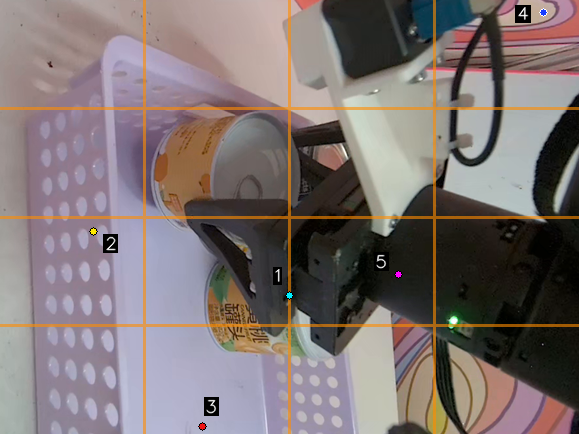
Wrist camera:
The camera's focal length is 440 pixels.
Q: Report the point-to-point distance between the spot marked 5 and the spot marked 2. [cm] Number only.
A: 14.0
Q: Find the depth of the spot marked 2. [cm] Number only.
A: 18.9
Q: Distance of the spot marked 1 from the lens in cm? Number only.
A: 22.3
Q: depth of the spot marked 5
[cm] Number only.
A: 21.8
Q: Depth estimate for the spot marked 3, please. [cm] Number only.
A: 33.3
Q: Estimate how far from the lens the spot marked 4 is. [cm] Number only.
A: 78.1
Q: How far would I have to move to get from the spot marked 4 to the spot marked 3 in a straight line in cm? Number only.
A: 76.6
